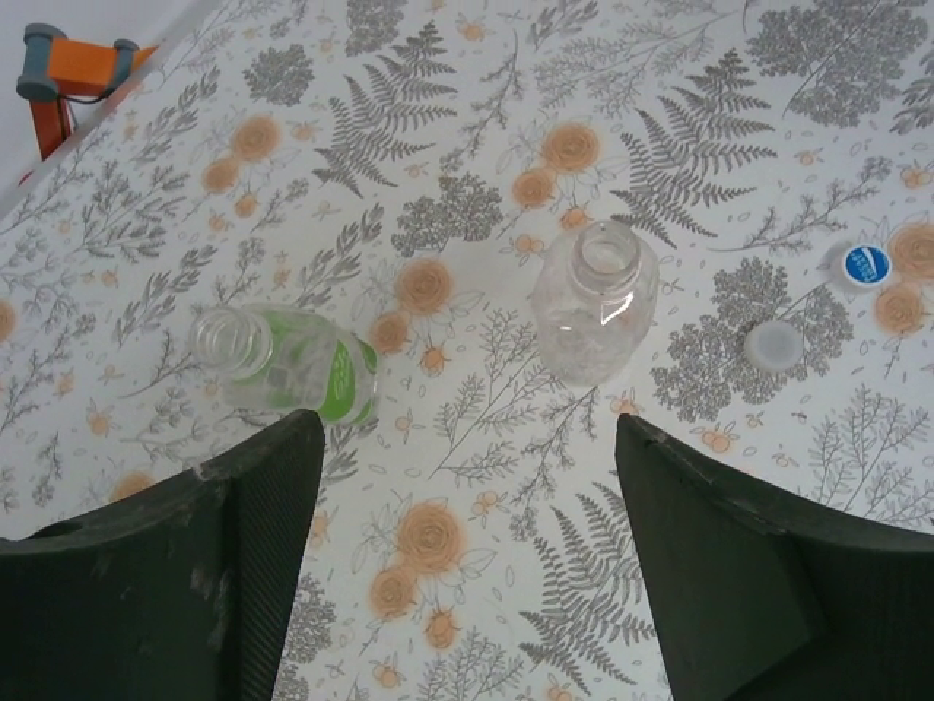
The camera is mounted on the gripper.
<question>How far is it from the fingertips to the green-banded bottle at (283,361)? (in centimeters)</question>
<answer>16.1 cm</answer>
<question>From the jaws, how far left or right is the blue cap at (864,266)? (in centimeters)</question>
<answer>right: 24.7 cm</answer>
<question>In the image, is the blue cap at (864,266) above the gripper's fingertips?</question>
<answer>yes</answer>
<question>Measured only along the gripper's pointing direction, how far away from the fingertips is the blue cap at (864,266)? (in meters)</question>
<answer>0.189 m</answer>
